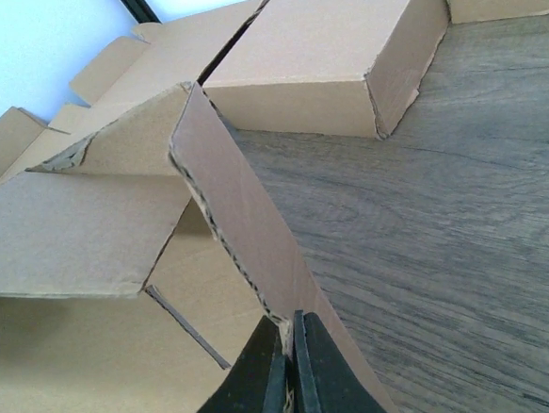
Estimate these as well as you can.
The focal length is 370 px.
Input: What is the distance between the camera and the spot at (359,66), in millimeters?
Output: 268 mm
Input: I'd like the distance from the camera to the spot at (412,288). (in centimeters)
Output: 22.0 cm
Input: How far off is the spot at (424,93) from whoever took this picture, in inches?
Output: 12.2 in
